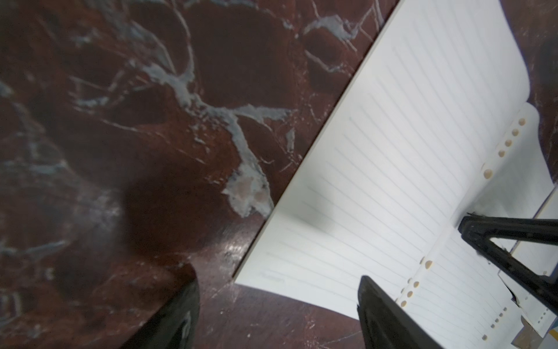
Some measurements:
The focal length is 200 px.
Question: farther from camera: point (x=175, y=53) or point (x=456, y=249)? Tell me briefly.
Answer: Looks like point (x=456, y=249).

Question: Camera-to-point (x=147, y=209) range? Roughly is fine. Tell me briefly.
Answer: About 8 centimetres.

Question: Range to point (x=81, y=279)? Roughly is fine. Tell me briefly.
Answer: Somewhere near 8 centimetres.

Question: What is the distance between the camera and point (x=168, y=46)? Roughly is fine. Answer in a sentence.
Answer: I'd say 7 centimetres.

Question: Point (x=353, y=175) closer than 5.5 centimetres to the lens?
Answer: No.

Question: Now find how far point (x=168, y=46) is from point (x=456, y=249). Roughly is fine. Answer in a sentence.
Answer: It comes to 26 centimetres.

